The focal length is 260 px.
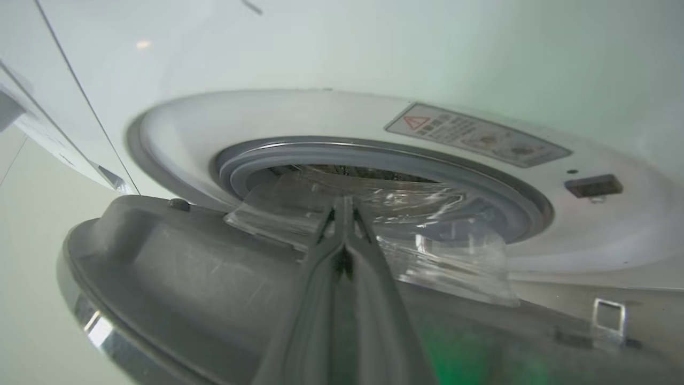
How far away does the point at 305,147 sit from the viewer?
0.564 ft

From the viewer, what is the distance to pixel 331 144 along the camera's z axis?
165 millimetres

